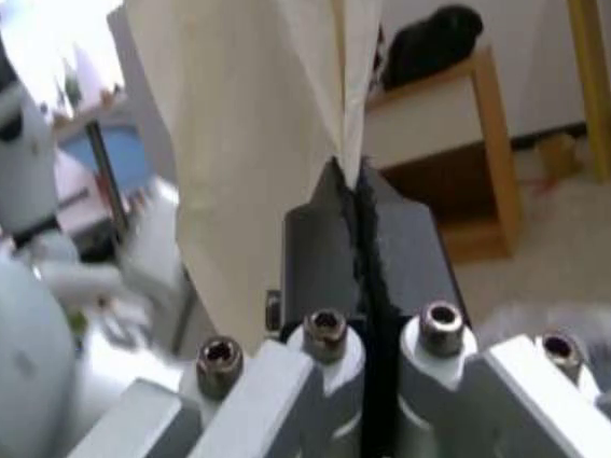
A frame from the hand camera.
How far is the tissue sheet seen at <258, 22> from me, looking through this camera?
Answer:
Looks like 0.149 m.
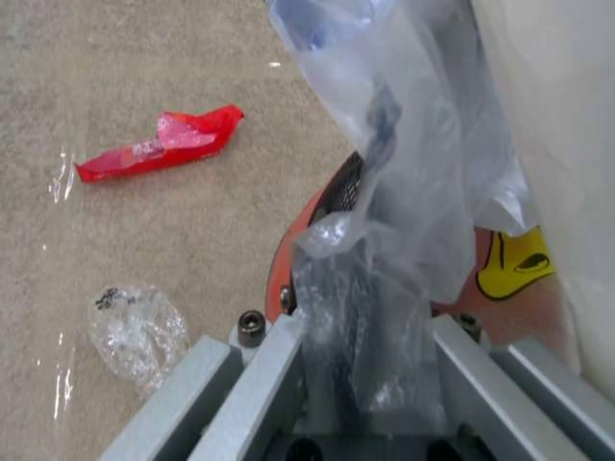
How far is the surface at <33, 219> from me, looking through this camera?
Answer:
Looks like 0.407 m.
